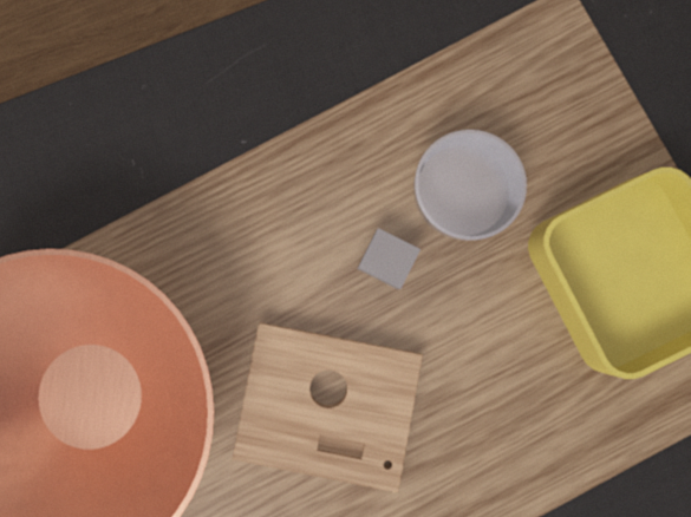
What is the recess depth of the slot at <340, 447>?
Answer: ~6 mm
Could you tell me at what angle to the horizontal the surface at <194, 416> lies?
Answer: ~51 degrees
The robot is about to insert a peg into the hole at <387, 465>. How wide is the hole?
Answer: ~6 mm
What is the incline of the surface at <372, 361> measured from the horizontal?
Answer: ~0 degrees
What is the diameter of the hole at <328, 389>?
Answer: ~25 mm
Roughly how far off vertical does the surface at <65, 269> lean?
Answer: ~38 degrees
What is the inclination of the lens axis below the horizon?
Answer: ~86 degrees
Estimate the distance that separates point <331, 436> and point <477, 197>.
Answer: ~185 mm
